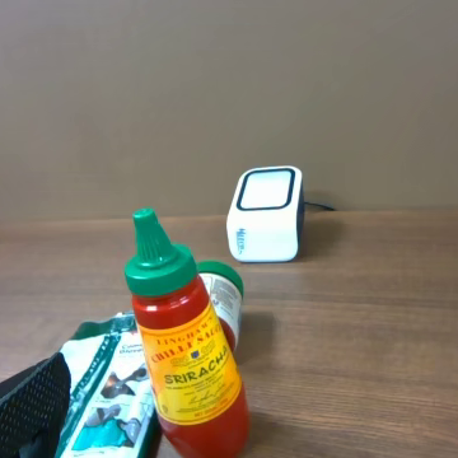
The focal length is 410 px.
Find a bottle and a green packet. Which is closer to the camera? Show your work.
Bottle: pixel (200, 398), depth ≈ 24.0 cm
Green packet: pixel (112, 424), depth ≈ 30.4 cm
Comparison: 24.0 < 30.4
Closer: bottle
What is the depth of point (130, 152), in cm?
68.1
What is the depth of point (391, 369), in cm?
33.3
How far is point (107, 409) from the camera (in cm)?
31.9
